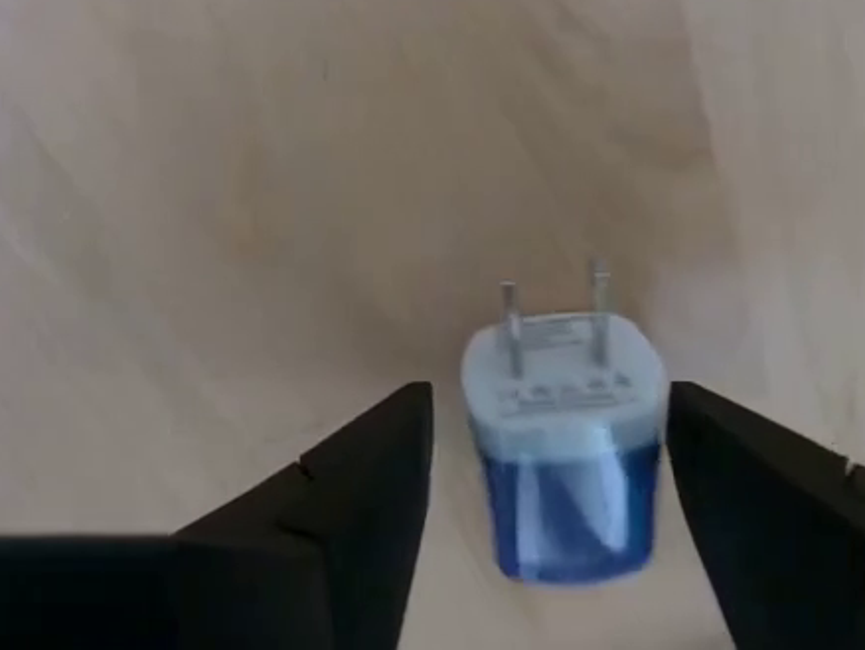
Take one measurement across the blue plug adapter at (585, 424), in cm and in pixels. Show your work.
True size ≈ 2.6 cm
Edge pixels: (476, 446), (666, 409)
Apparent size = sqrt((666 - 476)^2 + (446 - 409)^2) = 194 px
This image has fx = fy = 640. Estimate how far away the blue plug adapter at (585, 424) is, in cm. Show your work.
Distance = focal length * true size / apparent size = 640 * 2.6 / 194 = 8.6 cm
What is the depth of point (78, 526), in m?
0.124
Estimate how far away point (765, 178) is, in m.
0.102
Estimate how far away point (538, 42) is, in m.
0.091
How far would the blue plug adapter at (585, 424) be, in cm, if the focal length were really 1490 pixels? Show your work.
Distance = focal length * true size / apparent size = 1490 * 2.6 / 194 = 20.0 cm
